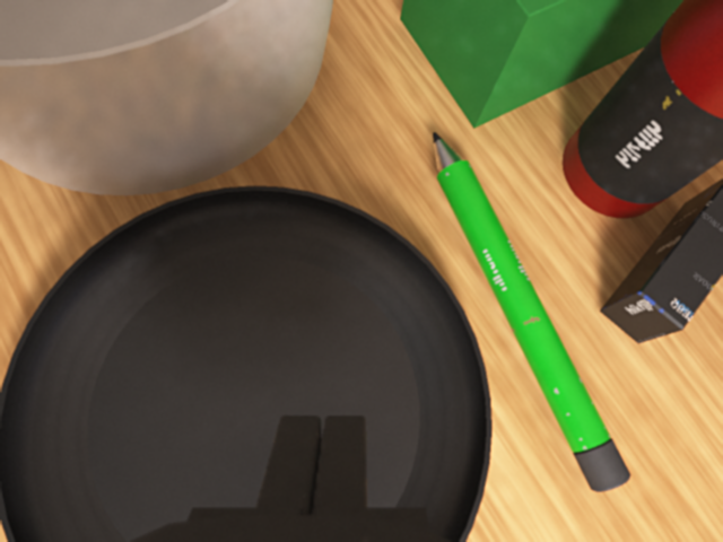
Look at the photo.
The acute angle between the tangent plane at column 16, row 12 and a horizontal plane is 0°.
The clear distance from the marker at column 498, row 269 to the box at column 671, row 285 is 2.3 cm.
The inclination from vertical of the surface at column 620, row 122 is 0°.
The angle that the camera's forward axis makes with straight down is 18°.
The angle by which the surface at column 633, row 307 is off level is 90°.
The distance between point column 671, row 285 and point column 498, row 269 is 5.7 cm.
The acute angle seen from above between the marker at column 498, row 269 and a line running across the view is 67°.
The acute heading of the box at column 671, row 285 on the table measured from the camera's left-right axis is 48°.
